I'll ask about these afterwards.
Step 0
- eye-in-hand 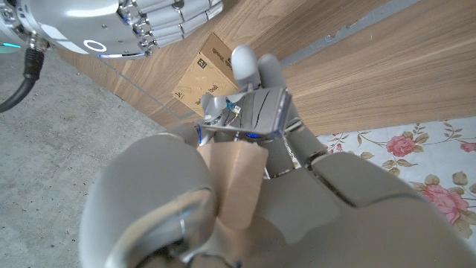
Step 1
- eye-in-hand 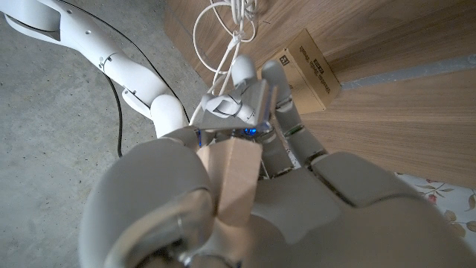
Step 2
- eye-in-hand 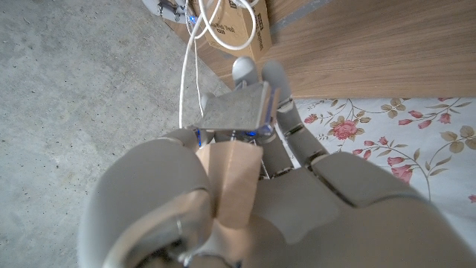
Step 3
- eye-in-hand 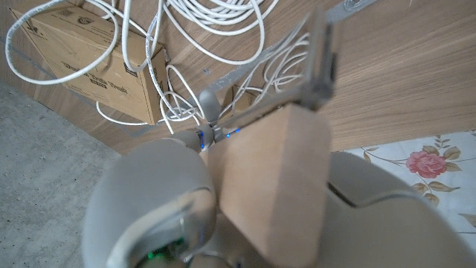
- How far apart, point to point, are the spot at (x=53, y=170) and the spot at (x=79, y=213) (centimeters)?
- About 16.7 centimeters.
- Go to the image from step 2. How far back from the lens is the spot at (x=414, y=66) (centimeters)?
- About 31.0 centimeters.
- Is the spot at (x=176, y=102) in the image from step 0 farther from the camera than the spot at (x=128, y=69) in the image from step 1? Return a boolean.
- True
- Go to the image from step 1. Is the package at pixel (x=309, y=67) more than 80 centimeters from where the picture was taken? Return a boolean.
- False
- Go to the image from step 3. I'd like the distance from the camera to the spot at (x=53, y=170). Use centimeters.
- About 58.0 centimeters.
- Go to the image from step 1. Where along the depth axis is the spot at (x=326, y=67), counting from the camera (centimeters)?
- About 34.7 centimeters.
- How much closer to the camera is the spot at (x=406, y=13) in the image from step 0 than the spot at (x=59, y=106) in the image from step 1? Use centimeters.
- 46.4 centimeters.
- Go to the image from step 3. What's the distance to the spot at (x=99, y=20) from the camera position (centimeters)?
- About 28.2 centimeters.
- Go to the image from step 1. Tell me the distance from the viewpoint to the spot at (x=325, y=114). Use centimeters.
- About 45.9 centimeters.
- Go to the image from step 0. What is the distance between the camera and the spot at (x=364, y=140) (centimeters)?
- About 43.1 centimeters.
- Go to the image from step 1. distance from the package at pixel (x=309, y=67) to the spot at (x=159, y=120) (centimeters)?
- About 33.0 centimeters.
